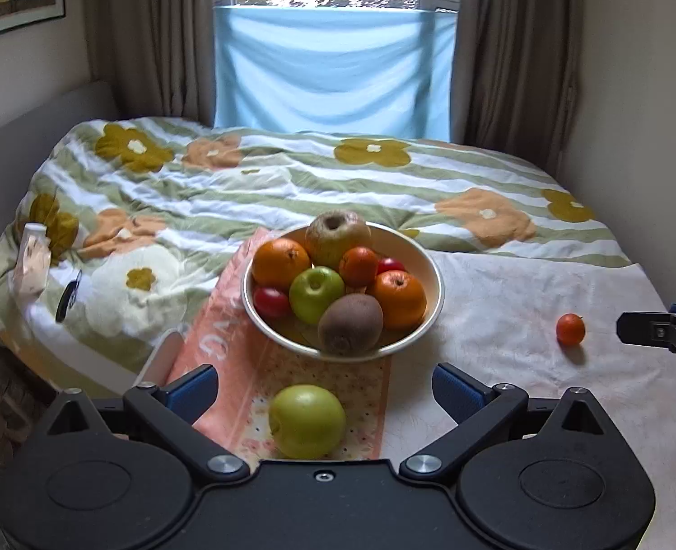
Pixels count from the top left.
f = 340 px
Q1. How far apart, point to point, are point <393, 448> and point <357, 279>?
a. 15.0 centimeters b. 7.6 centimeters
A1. a.

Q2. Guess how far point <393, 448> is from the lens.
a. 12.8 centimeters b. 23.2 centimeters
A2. b.

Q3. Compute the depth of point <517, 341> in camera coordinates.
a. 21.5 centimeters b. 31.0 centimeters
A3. b.

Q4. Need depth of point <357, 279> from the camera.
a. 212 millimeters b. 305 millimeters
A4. b.

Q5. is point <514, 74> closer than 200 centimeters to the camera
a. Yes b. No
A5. a.

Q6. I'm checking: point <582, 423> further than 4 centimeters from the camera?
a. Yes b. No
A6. a.

